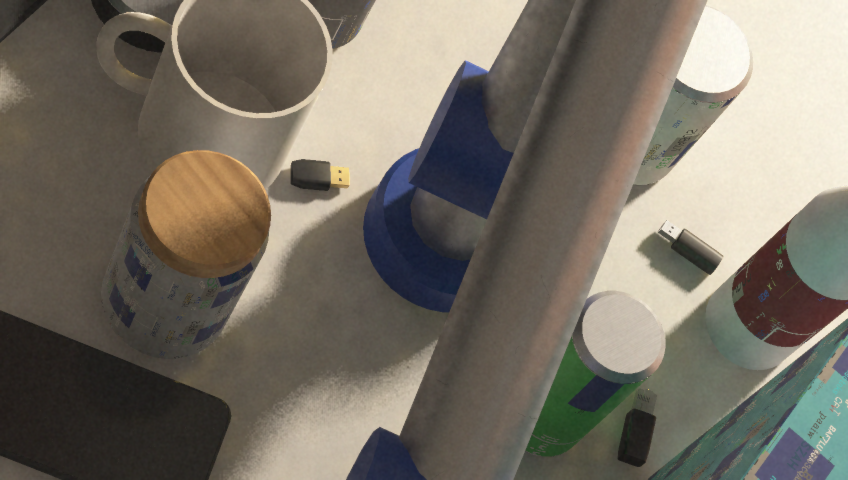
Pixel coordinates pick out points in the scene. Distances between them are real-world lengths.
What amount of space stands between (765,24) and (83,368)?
526mm

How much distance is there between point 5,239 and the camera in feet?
3.86

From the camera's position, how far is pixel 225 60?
1242 millimetres

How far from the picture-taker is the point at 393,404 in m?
1.20

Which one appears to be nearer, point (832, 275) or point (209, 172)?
point (209, 172)

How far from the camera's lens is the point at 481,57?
51.88 inches

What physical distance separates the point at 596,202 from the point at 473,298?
7.1cm

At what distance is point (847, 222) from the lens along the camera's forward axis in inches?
44.93

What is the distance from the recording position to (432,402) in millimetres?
947

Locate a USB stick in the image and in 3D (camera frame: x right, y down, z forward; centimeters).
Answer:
(318, 175), at (-6.3, -3.8, 124.0)

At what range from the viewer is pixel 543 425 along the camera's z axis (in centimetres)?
117.5

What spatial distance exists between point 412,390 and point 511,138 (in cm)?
18.2

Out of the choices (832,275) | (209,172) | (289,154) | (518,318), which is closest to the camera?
(518,318)

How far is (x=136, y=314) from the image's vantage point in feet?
3.71

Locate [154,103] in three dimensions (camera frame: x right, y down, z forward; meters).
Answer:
(-0.152, -0.077, 1.179)

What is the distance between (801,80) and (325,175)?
345mm

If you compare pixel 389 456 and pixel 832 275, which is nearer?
pixel 389 456

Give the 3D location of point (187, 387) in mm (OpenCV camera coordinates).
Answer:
(-132, 82, 1164)

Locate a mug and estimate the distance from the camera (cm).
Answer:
(233, 71), 125.2 cm
